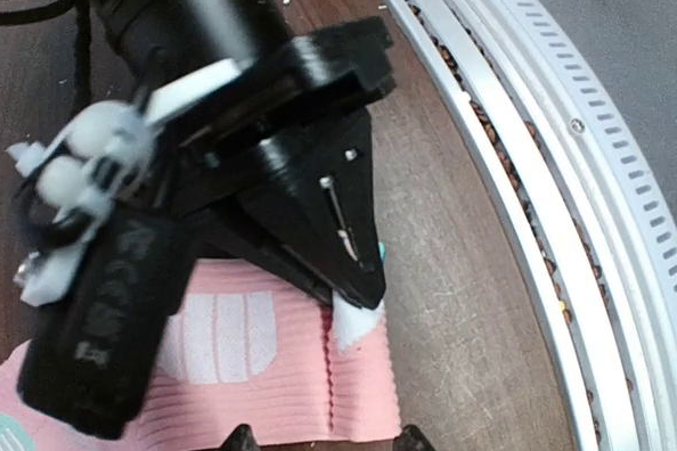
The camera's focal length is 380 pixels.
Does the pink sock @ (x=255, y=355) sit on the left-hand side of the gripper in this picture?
Yes

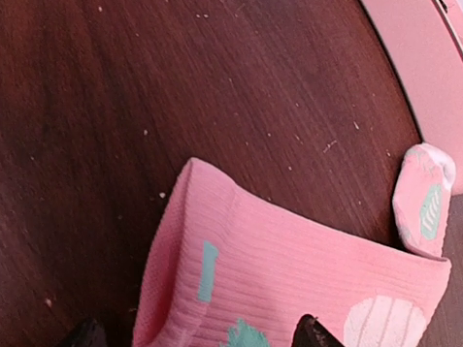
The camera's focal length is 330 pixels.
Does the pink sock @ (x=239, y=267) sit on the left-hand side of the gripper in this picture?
No

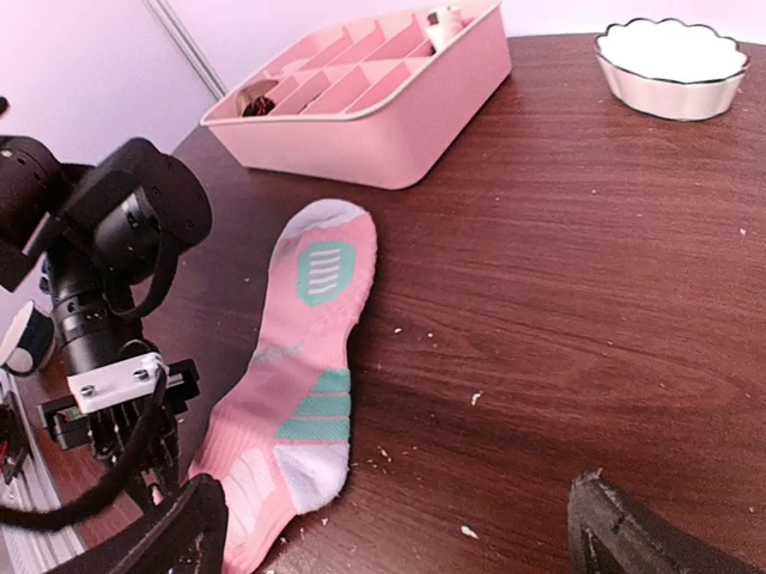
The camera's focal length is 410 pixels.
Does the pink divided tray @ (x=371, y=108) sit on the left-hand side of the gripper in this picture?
Yes

